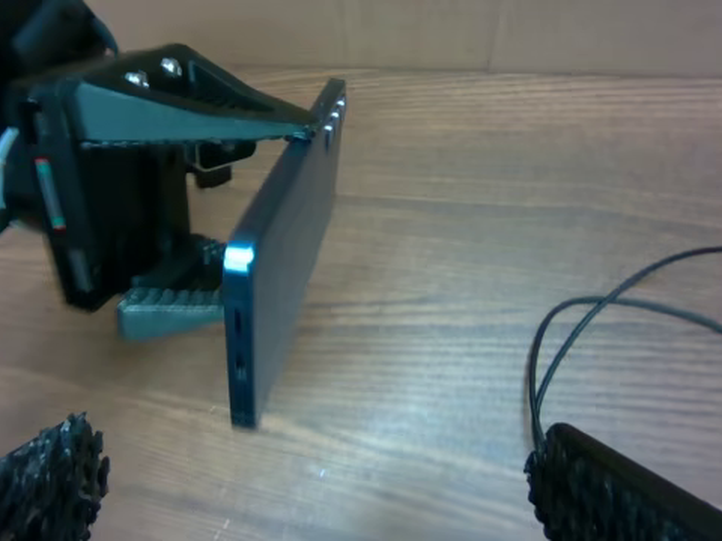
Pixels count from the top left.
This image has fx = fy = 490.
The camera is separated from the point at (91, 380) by 41.9 cm.
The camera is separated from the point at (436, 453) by 37.2 cm.
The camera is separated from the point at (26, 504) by 6.8 cm.
